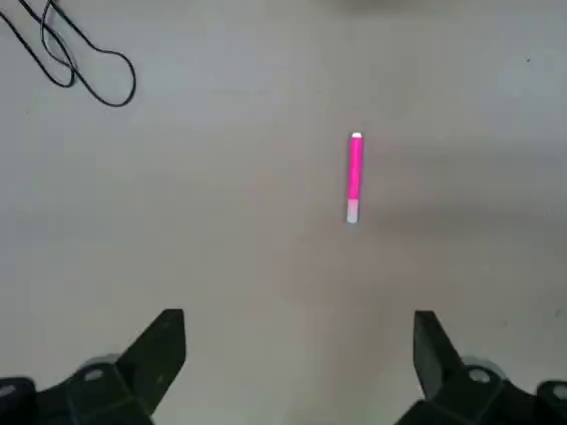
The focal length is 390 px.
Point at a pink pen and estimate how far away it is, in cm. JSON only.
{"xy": [357, 138], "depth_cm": 56.4}
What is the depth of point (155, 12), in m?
0.541
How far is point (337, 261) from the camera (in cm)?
61.0
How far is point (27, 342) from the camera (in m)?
0.646
